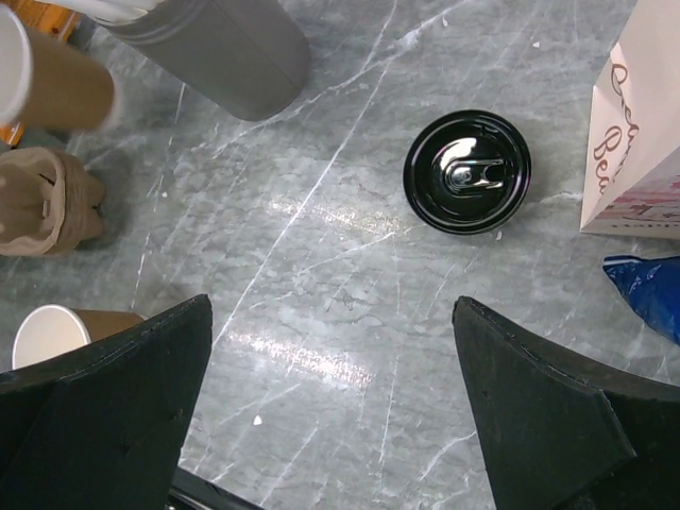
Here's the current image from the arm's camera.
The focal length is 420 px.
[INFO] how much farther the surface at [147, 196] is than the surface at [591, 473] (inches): 15
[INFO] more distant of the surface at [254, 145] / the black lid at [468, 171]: surface at [254, 145]
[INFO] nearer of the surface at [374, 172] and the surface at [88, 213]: surface at [374, 172]
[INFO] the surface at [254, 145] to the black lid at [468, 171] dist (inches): 8
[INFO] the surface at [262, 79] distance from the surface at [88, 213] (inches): 9
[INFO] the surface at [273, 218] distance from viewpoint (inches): 15
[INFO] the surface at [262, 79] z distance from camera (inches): 14
